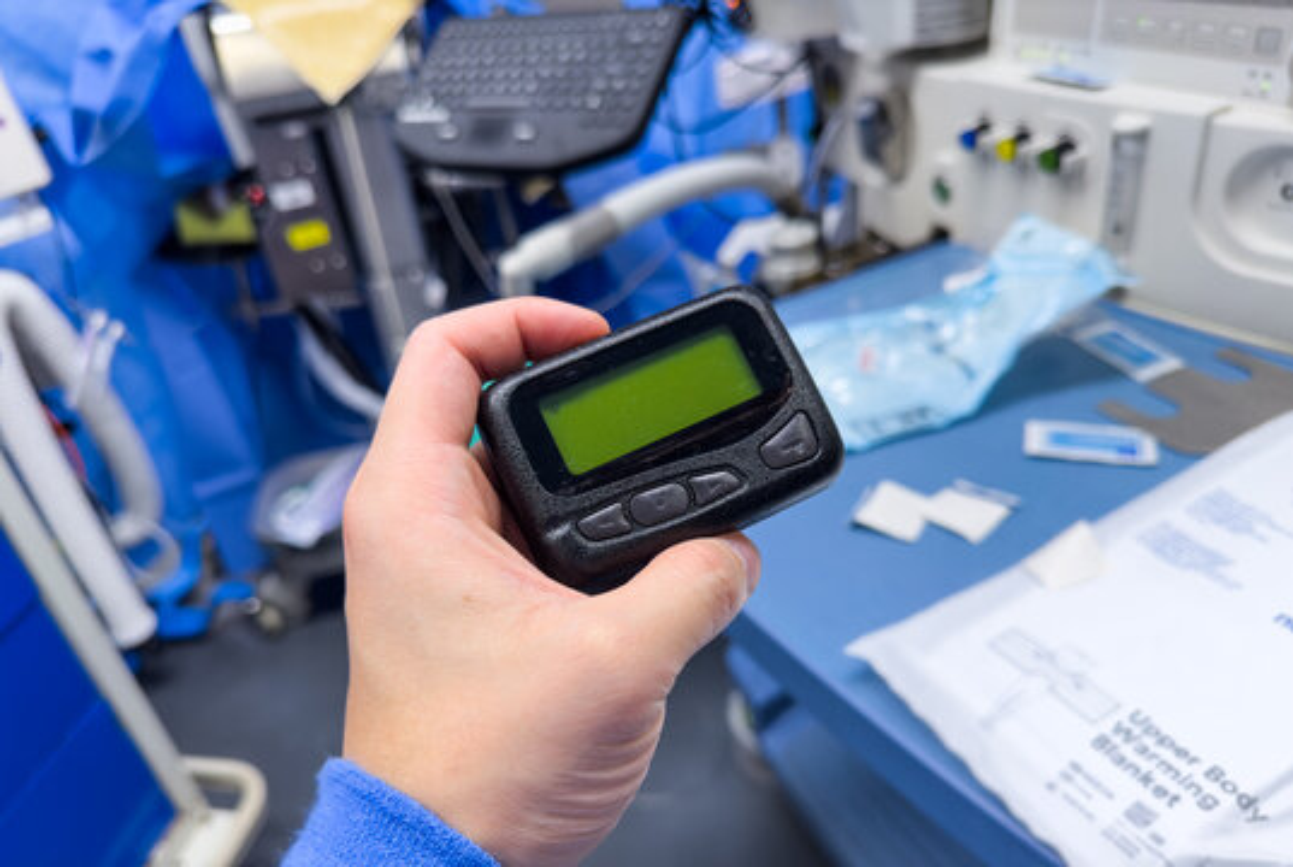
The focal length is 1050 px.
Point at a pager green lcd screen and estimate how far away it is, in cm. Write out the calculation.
Pixel: (648, 400)
Opposite edges: (552, 439), (745, 360)
Size in pixels = √((745 − 552)² + (439 − 360)²) = 209 px
Actual size ≈ 4.7 cm
Distance from the camera = focal length × actual size ÷ size in pixels = 1050 × 4.7 ÷ 209 = 23.6 cm
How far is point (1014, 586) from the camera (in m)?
0.279
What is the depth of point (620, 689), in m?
0.205
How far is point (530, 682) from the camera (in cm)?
20.4
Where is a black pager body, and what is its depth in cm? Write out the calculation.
Pixel: (658, 437)
Opposite edges: (504, 490), (812, 384)
Size in pixels = √((812 − 504)² + (490 − 384)²) = 326 px
Actual size ≈ 7.3 cm
Distance from the camera = focal length × actual size ÷ size in pixels = 1050 × 7.3 ÷ 326 = 23.5 cm
